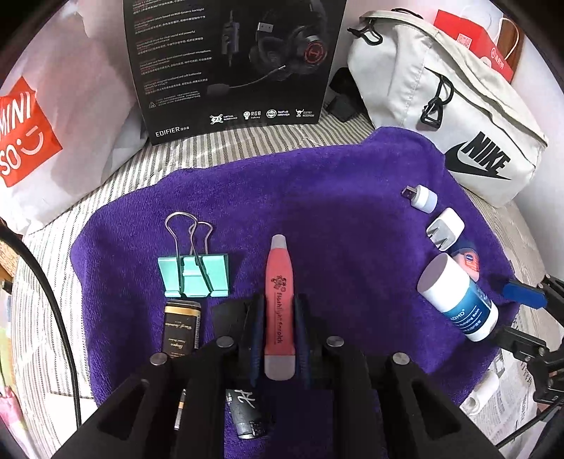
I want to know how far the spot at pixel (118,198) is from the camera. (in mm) 119mm.
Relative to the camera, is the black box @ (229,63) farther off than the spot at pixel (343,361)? Yes.
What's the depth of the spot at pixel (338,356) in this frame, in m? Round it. 0.07m.
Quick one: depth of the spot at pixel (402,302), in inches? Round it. 5in.
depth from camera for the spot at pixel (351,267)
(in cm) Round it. 14cm.
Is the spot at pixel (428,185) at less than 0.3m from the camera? Yes.
